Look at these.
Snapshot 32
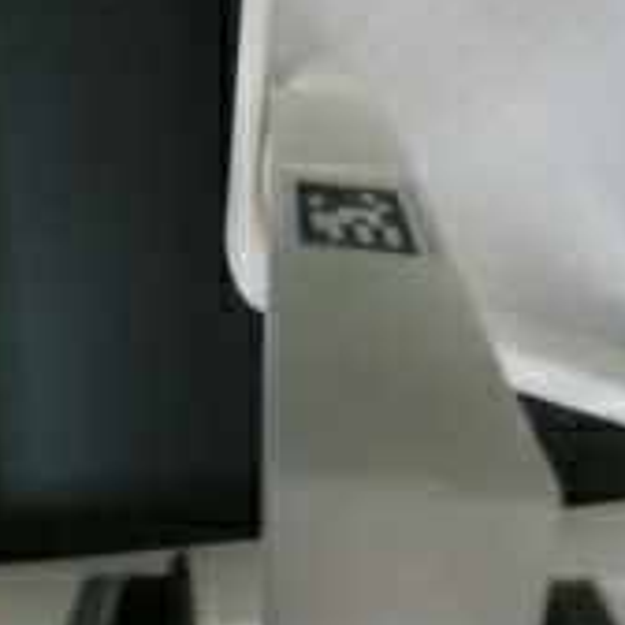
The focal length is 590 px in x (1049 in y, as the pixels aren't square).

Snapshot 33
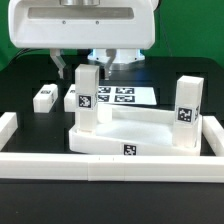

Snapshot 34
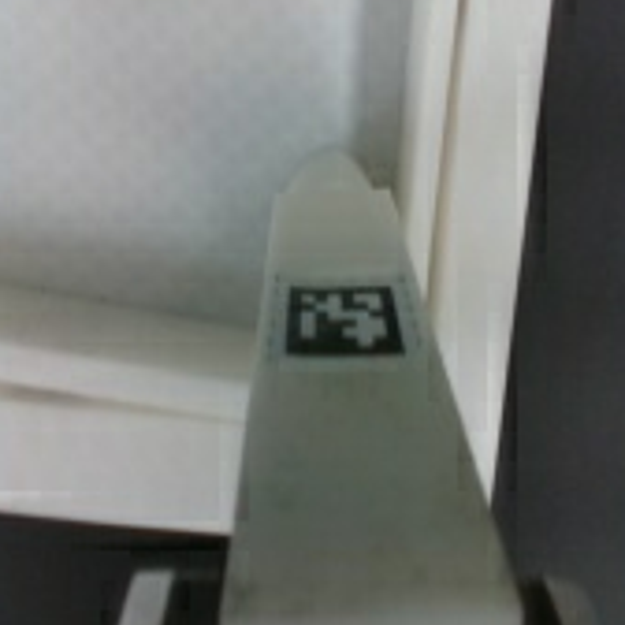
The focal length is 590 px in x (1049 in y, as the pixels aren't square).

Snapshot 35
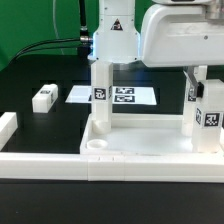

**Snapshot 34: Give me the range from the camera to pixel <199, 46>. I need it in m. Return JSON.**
{"estimate_m": 0.175}

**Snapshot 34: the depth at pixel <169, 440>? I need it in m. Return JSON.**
{"estimate_m": 0.170}

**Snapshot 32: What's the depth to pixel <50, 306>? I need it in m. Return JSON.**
{"estimate_m": 0.203}

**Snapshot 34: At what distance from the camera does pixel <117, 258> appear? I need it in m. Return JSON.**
{"estimate_m": 0.187}

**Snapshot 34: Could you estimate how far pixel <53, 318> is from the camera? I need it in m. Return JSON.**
{"estimate_m": 0.183}

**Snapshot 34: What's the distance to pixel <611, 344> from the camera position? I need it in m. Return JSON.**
{"estimate_m": 0.198}

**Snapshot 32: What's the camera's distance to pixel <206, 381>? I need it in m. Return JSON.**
{"estimate_m": 0.208}

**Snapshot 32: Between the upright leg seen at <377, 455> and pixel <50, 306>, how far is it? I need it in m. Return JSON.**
{"estimate_m": 0.170}

